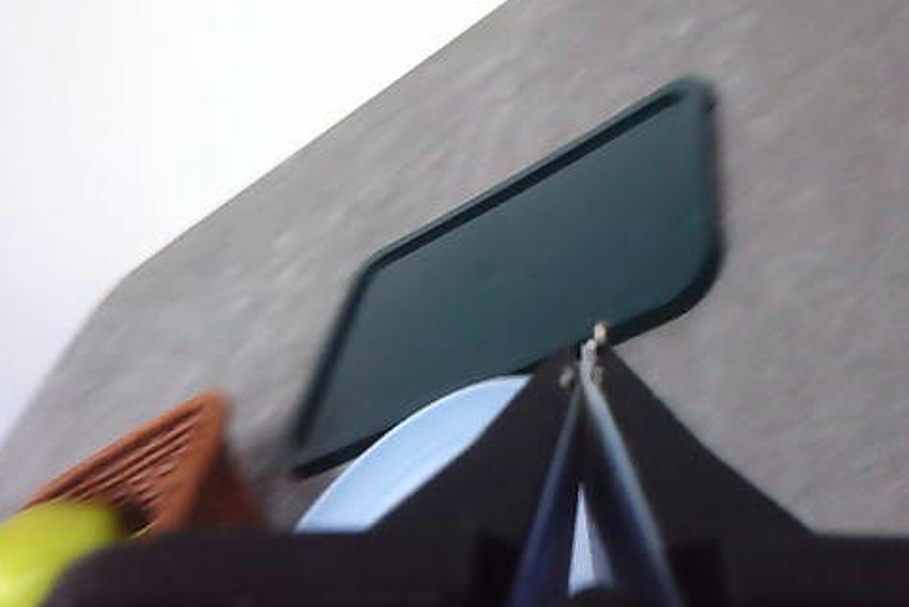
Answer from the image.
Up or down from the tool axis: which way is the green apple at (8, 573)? down
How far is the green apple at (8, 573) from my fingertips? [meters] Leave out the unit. 0.404
